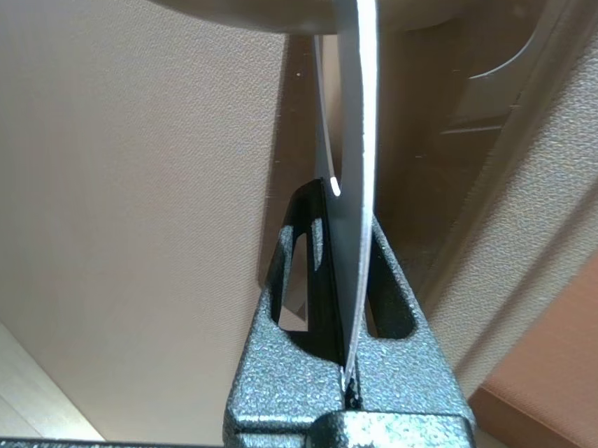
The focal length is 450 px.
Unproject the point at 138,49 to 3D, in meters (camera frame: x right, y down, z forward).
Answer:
(-0.075, -0.081, 0.205)

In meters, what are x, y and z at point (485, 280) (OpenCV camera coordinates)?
(0.061, 0.019, 0.152)

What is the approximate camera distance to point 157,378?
45.9 centimetres

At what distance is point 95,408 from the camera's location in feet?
2.653

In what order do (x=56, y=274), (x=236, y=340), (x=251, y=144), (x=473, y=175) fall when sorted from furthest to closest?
(x=56, y=274), (x=236, y=340), (x=251, y=144), (x=473, y=175)

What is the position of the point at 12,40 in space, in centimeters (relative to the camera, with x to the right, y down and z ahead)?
(-18.7, -12.0, 28.5)

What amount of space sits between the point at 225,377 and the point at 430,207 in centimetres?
25.1

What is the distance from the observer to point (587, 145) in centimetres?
11.6

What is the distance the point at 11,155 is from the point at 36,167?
51 mm

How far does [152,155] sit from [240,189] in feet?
0.223

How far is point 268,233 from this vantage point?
213 mm

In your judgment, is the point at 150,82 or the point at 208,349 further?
the point at 208,349

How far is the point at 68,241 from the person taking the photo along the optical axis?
42.4 centimetres

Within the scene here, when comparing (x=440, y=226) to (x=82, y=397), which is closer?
(x=440, y=226)

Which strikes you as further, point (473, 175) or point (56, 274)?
point (56, 274)

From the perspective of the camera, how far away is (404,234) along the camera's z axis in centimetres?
15.6

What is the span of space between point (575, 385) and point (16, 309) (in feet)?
3.055

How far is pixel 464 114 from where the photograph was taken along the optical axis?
0.124 metres

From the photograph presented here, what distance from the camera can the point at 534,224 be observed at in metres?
0.134

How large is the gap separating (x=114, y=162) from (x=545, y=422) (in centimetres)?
57.7

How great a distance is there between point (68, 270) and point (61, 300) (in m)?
0.121

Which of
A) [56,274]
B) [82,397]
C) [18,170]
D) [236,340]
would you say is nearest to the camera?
[236,340]

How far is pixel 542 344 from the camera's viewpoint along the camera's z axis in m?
0.633
